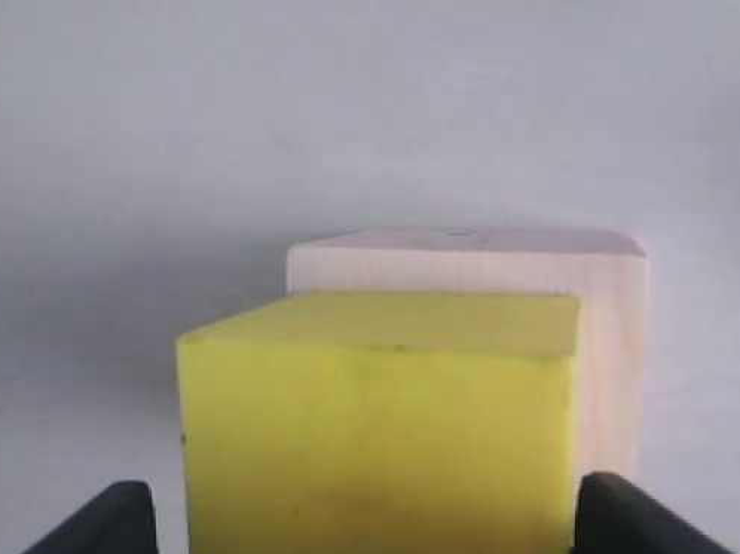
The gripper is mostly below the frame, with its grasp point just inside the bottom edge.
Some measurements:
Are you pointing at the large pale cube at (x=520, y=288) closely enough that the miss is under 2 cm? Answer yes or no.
No.
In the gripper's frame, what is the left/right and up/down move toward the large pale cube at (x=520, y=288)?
1.3 in to the right / 1.1 in up.
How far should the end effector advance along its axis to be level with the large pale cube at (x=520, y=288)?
1.8 in.
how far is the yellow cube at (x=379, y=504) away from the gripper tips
0.6 in.
